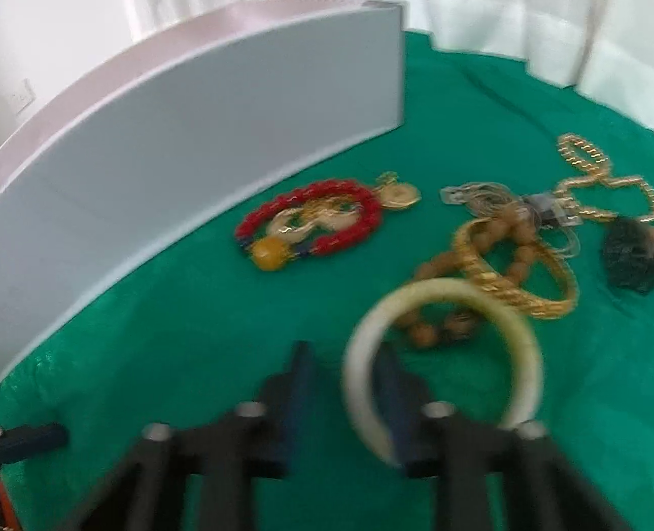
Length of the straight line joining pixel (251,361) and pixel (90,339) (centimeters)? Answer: 10.6 cm
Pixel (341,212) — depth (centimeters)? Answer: 16.5 cm
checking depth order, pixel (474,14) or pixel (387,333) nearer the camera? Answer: pixel (387,333)
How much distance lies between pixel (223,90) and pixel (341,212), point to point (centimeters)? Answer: 9.3 cm
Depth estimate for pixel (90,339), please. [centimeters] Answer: 13.9 cm
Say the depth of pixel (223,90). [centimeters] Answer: 13.8 cm
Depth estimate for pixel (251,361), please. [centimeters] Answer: 12.6 cm
